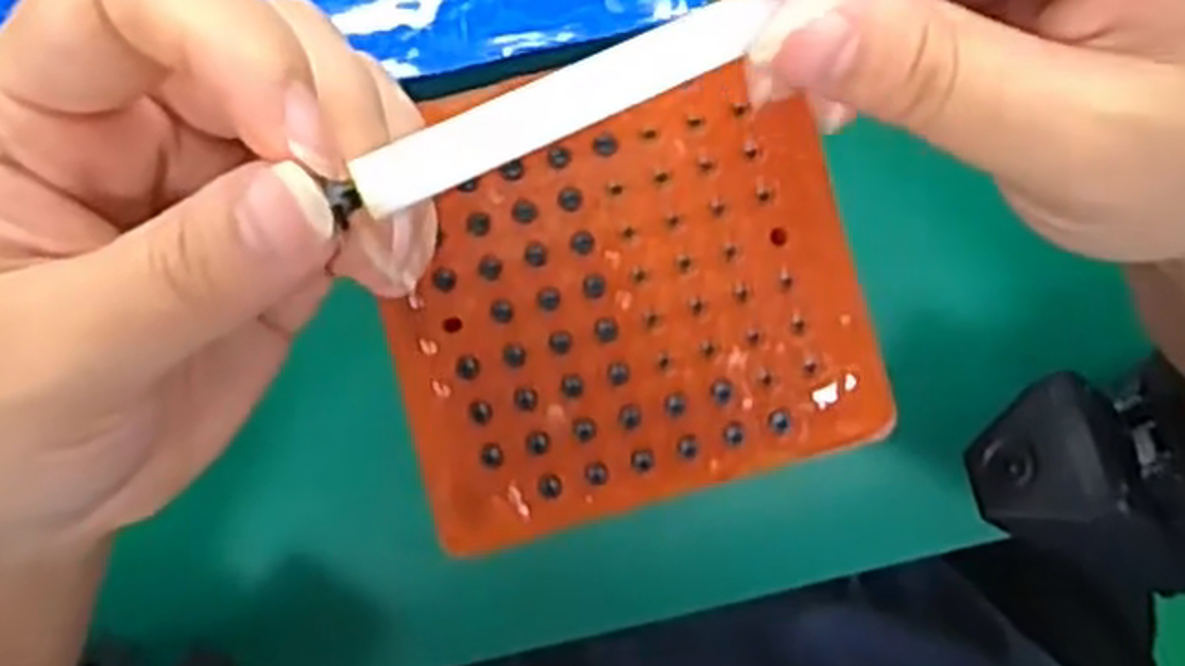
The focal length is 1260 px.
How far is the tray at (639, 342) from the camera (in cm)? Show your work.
Edge pixels: (394, 372), (845, 241)
Physical size ≈ 8.9 cm
Apparent size = √((845 - 394)² + (372 - 241)²) = 470 px
Depth = focal length × physical size / apparent size = 1260 × 8.9 / 470 = 23.9 cm
